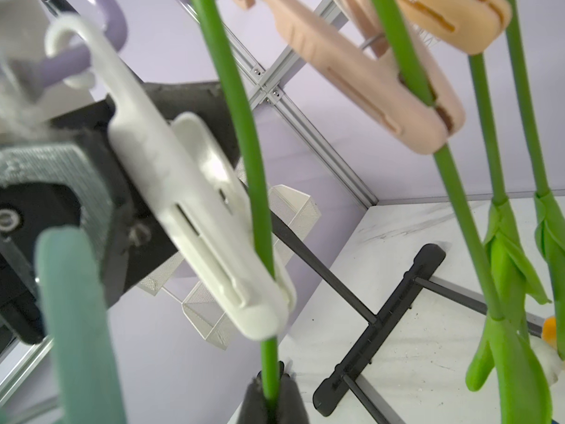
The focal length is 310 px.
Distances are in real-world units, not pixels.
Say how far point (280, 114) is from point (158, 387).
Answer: 65 centimeters.
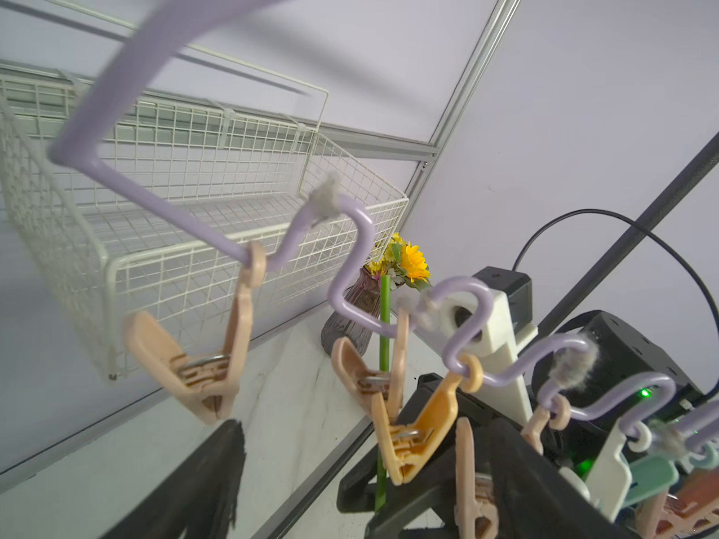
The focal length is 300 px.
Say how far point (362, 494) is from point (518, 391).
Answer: 10 centimeters.
